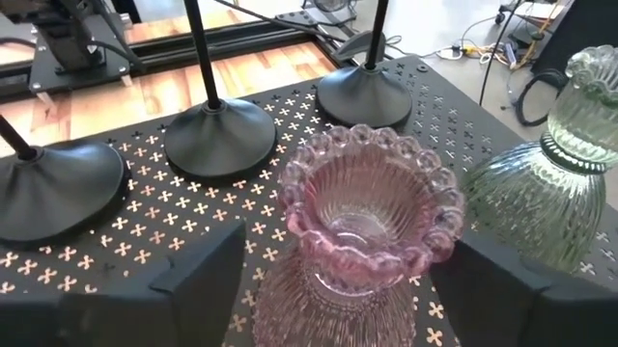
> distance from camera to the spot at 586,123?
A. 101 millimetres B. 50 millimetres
A
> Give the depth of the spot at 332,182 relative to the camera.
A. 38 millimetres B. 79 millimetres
B
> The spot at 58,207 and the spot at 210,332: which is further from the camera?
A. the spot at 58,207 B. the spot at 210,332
A
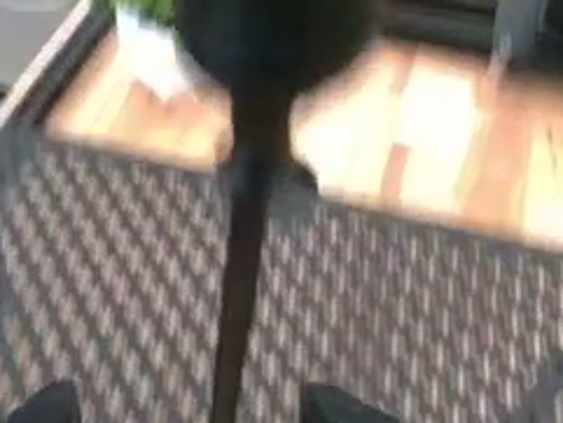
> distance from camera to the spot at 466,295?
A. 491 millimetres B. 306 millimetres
B
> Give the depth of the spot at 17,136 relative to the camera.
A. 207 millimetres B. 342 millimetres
B
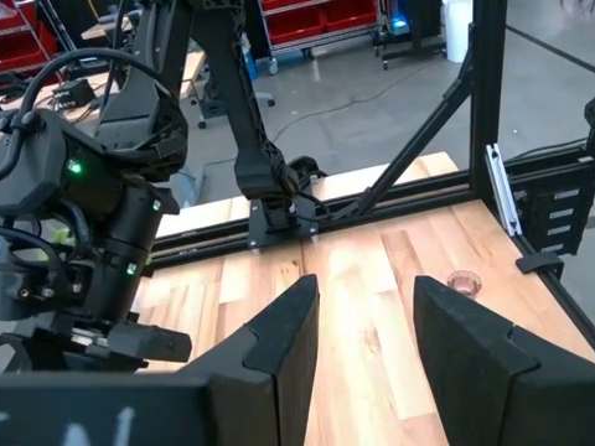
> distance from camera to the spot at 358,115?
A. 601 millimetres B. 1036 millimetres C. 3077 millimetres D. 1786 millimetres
C
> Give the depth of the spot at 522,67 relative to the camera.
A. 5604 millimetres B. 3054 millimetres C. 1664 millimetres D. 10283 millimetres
B
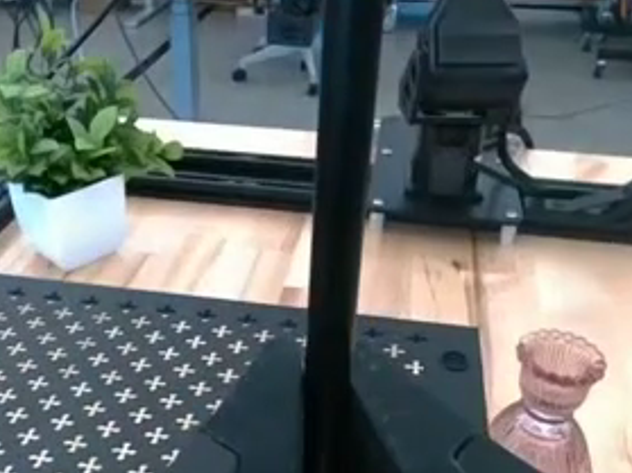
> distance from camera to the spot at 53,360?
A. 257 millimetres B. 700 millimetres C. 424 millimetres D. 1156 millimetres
A
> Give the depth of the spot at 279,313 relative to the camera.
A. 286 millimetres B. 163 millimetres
A
